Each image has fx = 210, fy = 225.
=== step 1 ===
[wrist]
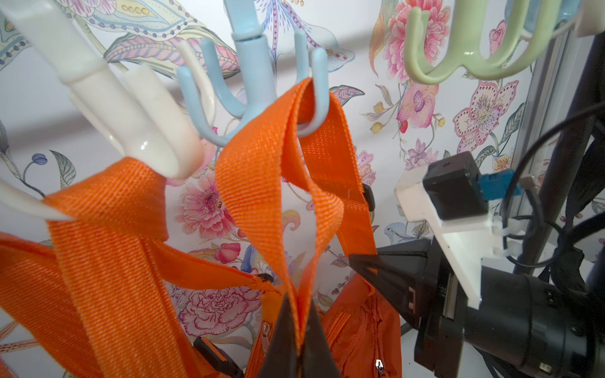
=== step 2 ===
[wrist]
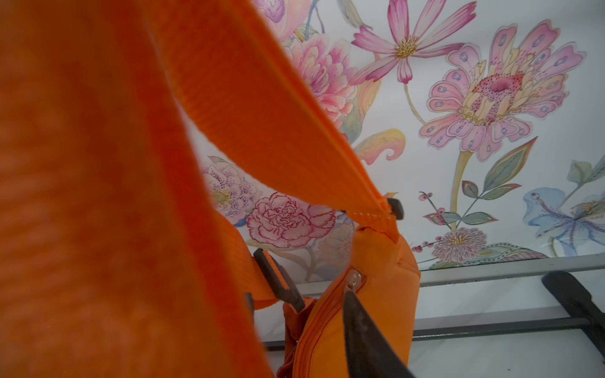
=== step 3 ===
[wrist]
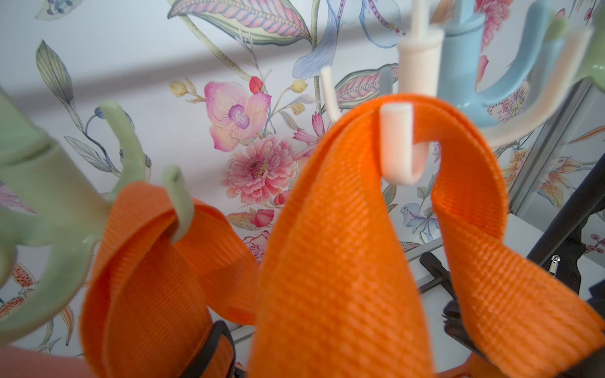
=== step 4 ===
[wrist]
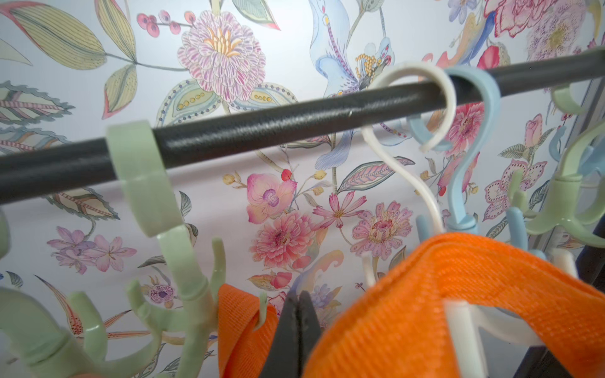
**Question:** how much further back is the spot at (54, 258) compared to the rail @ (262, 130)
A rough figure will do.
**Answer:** 8 in

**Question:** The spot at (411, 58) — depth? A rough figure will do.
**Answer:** 13 in

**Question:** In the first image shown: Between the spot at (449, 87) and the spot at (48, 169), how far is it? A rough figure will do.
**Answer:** 24 in

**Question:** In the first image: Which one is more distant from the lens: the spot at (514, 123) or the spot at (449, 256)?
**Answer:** The spot at (514, 123)

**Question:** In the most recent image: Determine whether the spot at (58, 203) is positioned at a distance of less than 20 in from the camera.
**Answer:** Yep

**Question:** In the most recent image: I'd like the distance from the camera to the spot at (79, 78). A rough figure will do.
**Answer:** 9 in

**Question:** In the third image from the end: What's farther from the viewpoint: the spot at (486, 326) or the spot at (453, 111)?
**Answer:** The spot at (486, 326)

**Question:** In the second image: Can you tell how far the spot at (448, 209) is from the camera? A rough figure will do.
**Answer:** 13 in

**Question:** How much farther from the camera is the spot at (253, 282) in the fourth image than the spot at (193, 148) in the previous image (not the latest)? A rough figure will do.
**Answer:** 5 in

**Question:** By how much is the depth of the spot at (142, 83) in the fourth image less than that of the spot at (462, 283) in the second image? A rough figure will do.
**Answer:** 5 in

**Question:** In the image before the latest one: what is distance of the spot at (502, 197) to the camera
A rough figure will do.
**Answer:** 3 in

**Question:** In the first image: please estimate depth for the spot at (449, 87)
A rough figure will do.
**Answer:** 16 in

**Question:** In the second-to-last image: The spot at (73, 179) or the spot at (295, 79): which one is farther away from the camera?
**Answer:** The spot at (295, 79)

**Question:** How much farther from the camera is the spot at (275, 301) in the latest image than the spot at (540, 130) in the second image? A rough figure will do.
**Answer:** 7 in

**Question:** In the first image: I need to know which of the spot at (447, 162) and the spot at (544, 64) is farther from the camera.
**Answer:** The spot at (544, 64)

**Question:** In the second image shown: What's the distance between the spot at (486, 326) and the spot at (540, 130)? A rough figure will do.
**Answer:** 10 in

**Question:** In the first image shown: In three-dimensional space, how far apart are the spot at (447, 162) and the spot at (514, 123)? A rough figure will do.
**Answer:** 22 in

